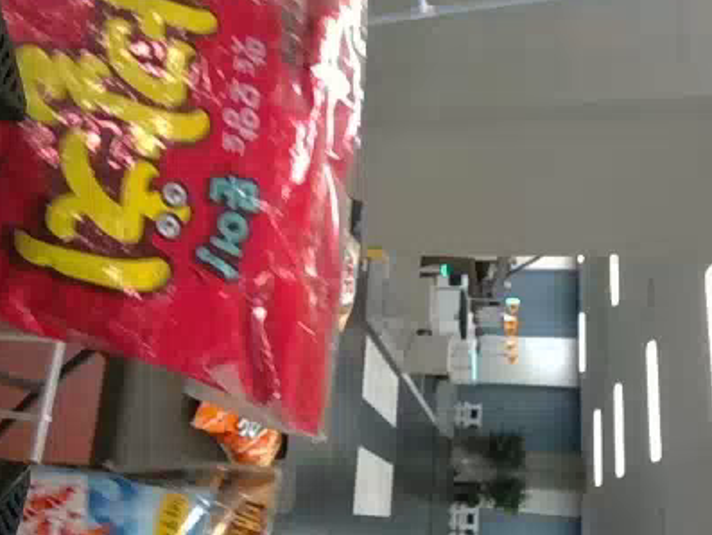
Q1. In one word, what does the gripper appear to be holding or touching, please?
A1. Package

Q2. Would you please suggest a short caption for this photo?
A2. Red snack package in a bright indoor space

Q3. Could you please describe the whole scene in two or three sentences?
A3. The photo is turned on its side and shows a large indoor space with a dark floor, pale walls and long ceiling lights. A shiny red package with yellow lettering fills much of the upper left, with other colorful packages below it. In the background there are white furniture, some orange decorations and green plants.

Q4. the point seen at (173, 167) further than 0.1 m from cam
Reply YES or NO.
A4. YES

